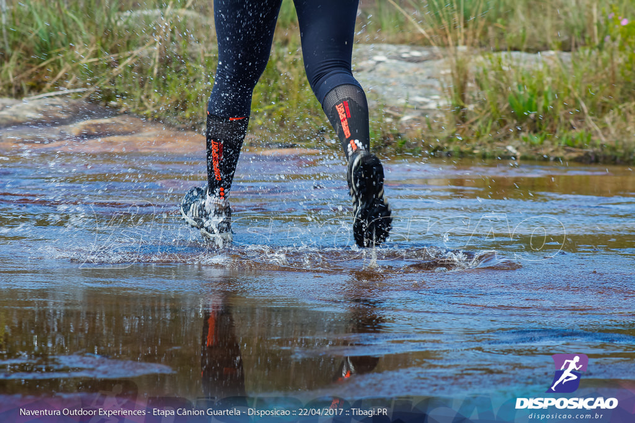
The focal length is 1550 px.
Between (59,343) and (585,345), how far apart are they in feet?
3.25

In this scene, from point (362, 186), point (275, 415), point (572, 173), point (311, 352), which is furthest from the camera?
point (572, 173)

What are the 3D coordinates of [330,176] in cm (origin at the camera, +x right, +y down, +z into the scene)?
(7, -20, 877)

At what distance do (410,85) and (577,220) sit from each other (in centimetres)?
799

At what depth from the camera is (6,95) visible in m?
12.7

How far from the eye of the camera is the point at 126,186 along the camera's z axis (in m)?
7.74

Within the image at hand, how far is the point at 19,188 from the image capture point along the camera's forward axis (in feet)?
23.5

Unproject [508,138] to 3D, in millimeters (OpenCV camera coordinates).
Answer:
(1450, -555, 11719)

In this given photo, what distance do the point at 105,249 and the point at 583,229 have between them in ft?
6.50

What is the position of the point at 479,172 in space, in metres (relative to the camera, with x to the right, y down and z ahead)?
(0.97, -0.23, 9.29)

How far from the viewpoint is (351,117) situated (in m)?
4.41

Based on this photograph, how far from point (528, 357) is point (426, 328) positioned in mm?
395

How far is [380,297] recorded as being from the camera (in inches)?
145

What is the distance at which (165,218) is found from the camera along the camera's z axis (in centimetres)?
609

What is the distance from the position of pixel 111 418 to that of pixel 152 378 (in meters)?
0.25

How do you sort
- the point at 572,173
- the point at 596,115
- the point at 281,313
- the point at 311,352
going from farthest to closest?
1. the point at 596,115
2. the point at 572,173
3. the point at 281,313
4. the point at 311,352

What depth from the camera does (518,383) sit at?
255 cm

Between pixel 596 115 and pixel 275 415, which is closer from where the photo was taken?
pixel 275 415

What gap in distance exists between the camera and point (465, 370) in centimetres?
265

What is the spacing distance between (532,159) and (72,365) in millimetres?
8434

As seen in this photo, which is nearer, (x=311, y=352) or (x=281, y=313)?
(x=311, y=352)

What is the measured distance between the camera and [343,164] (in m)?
9.72

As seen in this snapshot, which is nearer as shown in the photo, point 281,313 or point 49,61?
point 281,313
